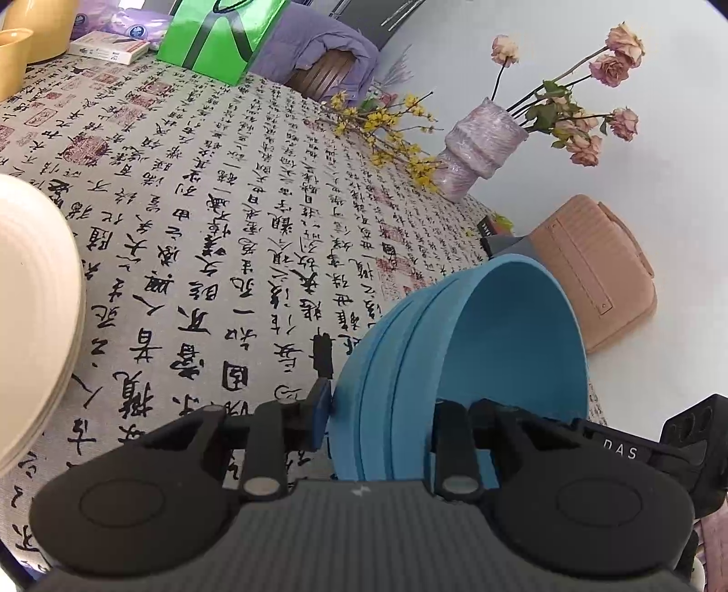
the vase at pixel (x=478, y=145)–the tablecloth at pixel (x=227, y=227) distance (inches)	21.9
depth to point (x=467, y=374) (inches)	8.4
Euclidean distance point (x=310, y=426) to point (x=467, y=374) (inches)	5.8
